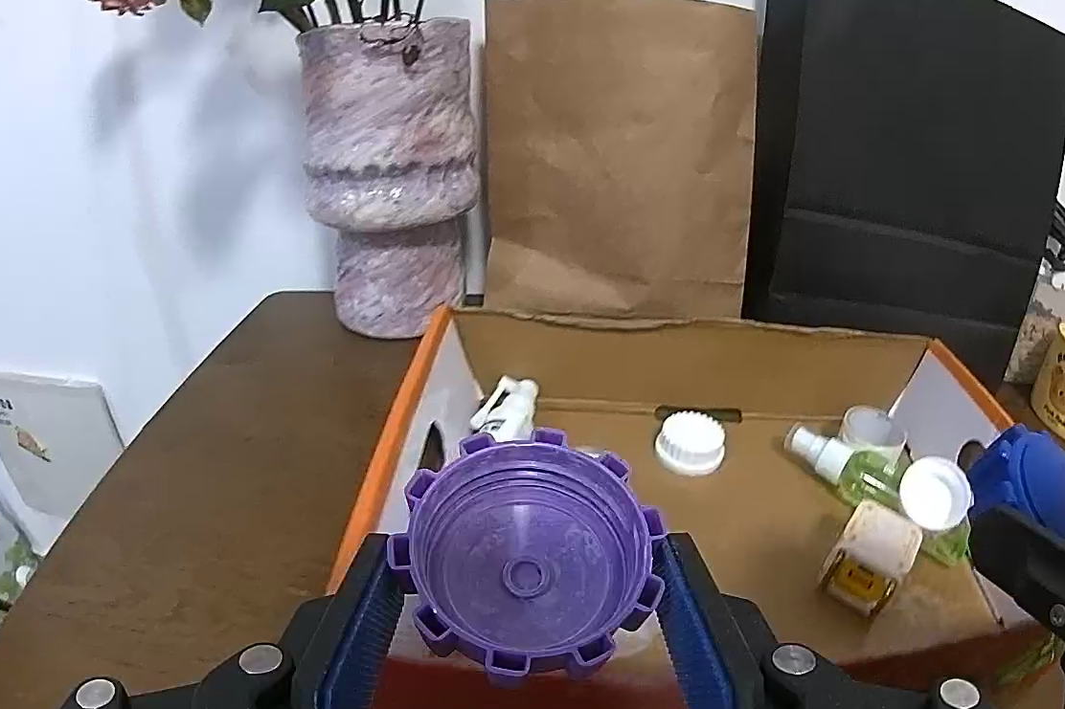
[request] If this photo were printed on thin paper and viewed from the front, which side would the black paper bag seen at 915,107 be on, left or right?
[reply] right
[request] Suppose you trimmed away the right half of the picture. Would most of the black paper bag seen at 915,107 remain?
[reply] no
